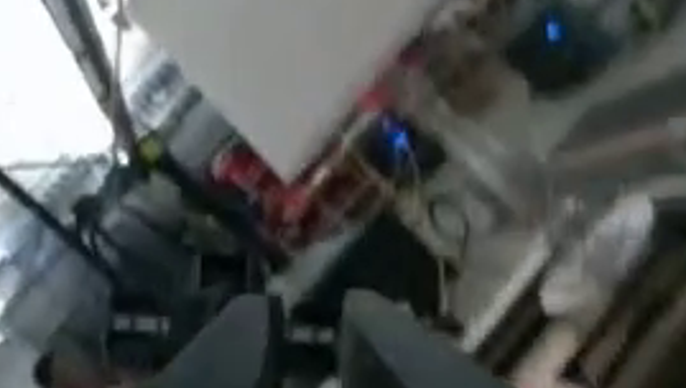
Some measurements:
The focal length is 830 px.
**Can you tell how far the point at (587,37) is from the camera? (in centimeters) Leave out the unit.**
442.5

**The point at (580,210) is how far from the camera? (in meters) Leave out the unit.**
0.773

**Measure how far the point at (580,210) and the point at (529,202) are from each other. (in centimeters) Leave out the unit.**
7.1

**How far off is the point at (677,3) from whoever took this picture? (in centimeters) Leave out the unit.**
419.7

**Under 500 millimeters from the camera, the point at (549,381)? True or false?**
False.

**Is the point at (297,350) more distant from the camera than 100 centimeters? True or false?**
False.

